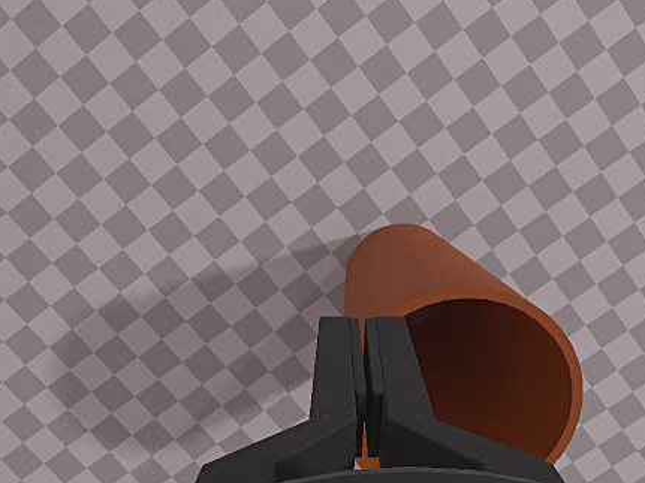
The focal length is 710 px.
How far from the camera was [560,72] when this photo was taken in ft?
0.927

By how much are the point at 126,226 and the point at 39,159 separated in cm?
4.3

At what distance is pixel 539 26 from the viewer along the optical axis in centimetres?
27.7

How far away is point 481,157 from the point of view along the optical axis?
290mm

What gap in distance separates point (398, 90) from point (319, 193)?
52 mm

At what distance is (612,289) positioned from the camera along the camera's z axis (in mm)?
309

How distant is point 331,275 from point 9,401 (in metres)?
0.153

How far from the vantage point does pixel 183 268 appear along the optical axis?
0.298m

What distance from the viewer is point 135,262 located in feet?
0.971

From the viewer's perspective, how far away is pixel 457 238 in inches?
11.78

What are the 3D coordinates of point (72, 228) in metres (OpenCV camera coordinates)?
(-0.104, -0.006, 0.291)

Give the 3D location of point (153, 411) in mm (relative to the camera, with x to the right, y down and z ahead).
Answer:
(-76, 76, 315)

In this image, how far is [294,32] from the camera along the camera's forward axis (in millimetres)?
274

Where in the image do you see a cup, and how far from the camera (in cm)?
(469,341), 27.0 cm
